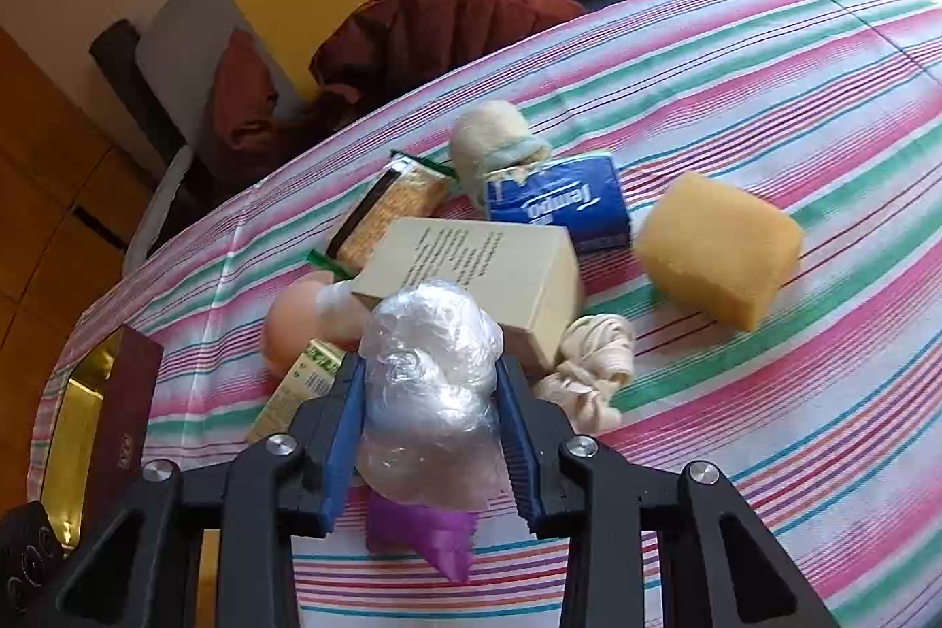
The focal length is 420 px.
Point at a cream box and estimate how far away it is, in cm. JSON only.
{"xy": [485, 276], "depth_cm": 17.5}
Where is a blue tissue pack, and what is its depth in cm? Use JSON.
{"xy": [558, 203], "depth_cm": 20.7}
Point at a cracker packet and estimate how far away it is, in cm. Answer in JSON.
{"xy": [389, 203], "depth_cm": 28.4}
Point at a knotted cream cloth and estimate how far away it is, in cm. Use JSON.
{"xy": [593, 372], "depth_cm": 15.4}
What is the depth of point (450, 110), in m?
0.362
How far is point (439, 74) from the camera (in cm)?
52.3
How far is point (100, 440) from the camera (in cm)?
26.8
